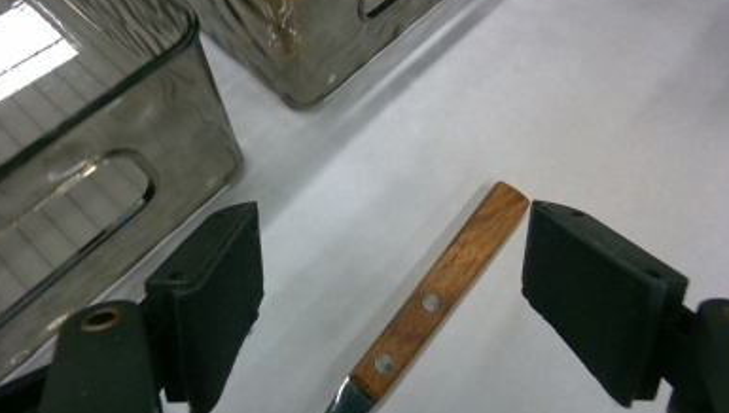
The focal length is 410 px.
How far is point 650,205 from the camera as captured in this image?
0.18 metres

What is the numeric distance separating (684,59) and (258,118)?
0.728 ft

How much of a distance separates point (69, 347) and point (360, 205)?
0.401 feet

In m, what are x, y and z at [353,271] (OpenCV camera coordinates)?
(-0.004, 0.025, 0.161)

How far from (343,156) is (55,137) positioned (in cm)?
10.7

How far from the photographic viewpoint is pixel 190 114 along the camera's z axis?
0.395ft

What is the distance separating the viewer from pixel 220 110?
0.437 feet

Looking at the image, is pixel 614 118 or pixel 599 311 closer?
pixel 599 311

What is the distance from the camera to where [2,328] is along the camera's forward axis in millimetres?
116

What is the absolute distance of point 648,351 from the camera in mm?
68

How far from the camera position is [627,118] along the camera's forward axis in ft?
0.65

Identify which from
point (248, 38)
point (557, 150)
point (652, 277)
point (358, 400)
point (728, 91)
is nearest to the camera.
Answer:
point (652, 277)

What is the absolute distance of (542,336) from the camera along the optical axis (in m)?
0.16

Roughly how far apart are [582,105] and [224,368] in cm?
19.6

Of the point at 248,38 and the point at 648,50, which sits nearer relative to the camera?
the point at 248,38

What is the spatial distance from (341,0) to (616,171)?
0.14 meters

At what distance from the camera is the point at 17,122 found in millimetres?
170

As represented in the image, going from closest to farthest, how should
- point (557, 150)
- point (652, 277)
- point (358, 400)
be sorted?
1. point (652, 277)
2. point (358, 400)
3. point (557, 150)

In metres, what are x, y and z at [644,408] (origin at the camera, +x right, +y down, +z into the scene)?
(0.098, 0.070, 0.144)

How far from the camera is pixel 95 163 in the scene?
0.342ft

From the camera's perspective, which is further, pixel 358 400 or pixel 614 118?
pixel 614 118

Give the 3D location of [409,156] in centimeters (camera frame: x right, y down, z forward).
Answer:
(2.0, -2.2, 18.1)

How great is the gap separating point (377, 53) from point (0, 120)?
0.546 feet
